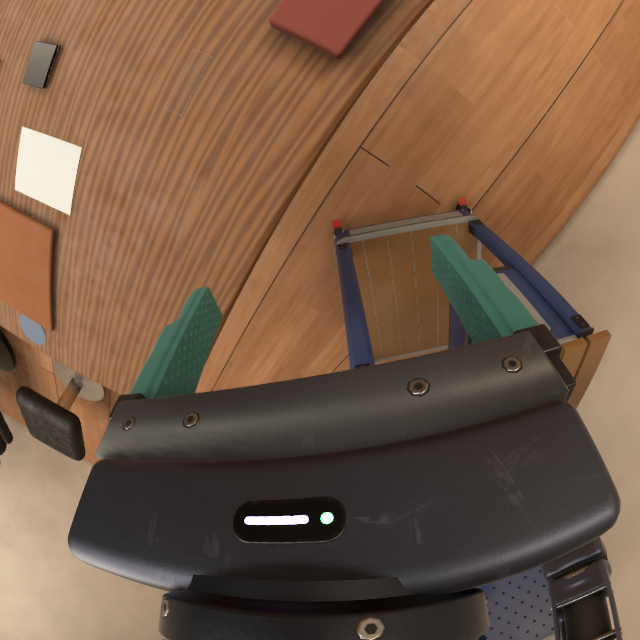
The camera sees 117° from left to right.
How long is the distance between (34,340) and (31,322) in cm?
5.3

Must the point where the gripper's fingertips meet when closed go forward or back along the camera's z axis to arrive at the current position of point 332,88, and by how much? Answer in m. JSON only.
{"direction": "forward", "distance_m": 0.107}

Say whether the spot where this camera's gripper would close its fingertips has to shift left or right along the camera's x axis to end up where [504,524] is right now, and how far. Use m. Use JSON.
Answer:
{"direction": "right", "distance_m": 0.027}

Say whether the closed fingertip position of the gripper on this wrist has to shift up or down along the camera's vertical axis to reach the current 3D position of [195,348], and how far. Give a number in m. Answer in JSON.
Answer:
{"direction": "down", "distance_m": 0.033}

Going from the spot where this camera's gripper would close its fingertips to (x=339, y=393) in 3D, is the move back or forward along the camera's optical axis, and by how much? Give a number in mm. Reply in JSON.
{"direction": "back", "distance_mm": 89}

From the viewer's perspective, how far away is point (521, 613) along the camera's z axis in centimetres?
45.5

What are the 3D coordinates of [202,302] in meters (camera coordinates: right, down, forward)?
(-0.056, -0.008, 0.143)

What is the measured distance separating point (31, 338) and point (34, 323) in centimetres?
5.8

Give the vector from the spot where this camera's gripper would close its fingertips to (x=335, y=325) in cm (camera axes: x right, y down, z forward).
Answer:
(7.4, 4.7, 132.9)

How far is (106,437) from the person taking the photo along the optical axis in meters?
0.066

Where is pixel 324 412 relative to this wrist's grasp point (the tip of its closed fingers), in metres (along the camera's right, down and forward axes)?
(0.001, 0.039, -0.092)

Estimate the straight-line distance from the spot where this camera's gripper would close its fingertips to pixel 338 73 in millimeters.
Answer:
247

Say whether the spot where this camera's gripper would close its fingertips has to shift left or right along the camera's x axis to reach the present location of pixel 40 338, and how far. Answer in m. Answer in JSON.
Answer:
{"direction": "left", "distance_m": 0.560}

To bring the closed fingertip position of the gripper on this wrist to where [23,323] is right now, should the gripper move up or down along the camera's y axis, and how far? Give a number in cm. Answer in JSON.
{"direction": "down", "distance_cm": 2.8}

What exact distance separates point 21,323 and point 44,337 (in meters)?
0.068

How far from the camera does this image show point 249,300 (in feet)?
4.564

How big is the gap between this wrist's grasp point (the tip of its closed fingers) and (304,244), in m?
1.119

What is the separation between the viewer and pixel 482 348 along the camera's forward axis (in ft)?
0.202

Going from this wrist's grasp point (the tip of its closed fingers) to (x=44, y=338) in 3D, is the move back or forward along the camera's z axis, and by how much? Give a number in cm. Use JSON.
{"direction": "forward", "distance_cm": 30.2}

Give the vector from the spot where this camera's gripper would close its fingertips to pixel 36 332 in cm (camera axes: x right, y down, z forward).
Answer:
(-56.2, 4.6, 29.3)
